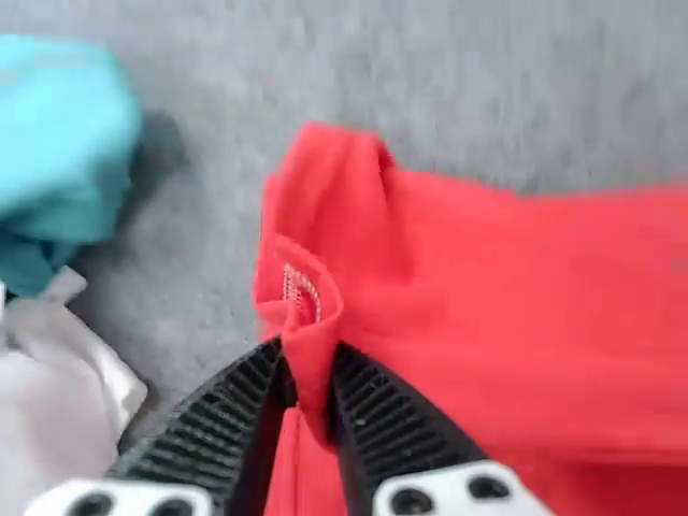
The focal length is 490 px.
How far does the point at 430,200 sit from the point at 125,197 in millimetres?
134

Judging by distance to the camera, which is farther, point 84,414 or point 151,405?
point 151,405

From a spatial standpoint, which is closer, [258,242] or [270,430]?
[270,430]

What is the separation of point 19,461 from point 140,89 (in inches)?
6.14

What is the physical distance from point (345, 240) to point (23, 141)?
0.116 metres

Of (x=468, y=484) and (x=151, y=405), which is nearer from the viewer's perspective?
(x=468, y=484)

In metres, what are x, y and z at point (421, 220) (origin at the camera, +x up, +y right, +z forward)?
(0.013, 0.036, 0.194)

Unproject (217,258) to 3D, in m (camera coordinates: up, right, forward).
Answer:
(-0.002, -0.051, 0.216)

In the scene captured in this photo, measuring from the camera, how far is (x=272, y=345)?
0.394ft

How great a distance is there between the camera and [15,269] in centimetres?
17.8

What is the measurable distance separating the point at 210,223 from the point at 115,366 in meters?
0.071

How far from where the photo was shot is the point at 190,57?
0.222 metres

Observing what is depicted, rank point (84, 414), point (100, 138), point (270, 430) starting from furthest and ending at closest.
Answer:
point (84, 414)
point (100, 138)
point (270, 430)

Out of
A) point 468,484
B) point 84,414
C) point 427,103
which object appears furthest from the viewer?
point 427,103

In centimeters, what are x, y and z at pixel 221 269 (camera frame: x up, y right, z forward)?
(-0.7, -4.9, 21.5)

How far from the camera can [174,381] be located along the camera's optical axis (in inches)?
8.47

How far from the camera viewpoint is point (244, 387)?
0.102m

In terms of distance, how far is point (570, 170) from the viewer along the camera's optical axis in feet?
0.681

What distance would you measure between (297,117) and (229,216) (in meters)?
0.053

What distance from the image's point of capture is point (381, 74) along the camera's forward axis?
21.6 centimetres

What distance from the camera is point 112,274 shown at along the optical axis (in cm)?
21.9

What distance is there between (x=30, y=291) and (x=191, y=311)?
6.1cm

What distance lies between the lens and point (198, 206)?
21.8 centimetres
